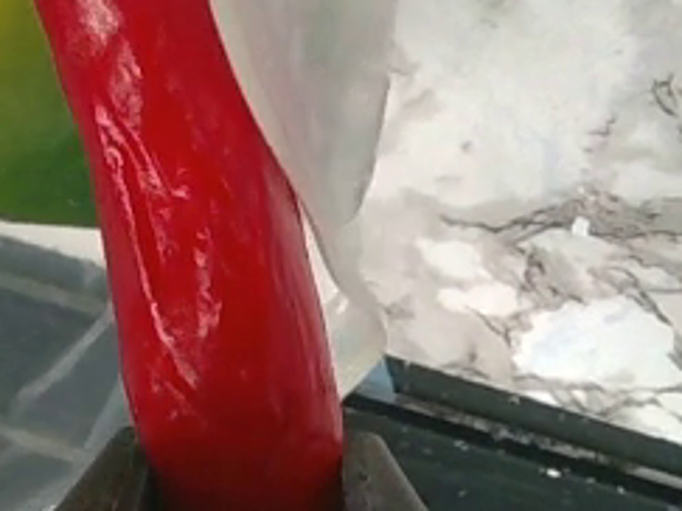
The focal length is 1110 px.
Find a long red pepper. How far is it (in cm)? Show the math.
Position in the image: (214, 290)
Endpoints: (112, 297), (305, 247)
Span in pixels = √((305 - 112)² + (297 - 247)²) = 199 px
Physical span ≈ 2.2 cm
Depth = focal length × physical span / span in pixels = 1110 × 2.2 / 199 = 12.3 cm
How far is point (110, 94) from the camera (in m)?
0.111
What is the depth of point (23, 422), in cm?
45.1
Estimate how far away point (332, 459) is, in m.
0.128
